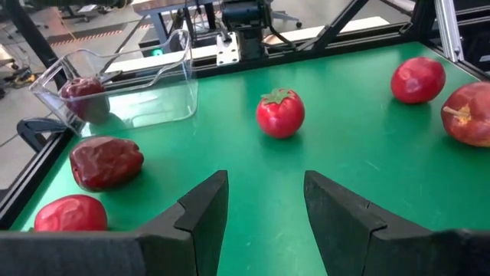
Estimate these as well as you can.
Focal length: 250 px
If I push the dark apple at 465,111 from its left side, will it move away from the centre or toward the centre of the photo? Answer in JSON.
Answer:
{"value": "away from the centre"}
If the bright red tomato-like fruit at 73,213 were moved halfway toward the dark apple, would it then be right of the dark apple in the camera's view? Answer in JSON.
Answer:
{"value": "no"}
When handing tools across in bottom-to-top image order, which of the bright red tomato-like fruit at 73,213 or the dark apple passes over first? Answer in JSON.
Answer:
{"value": "the bright red tomato-like fruit"}
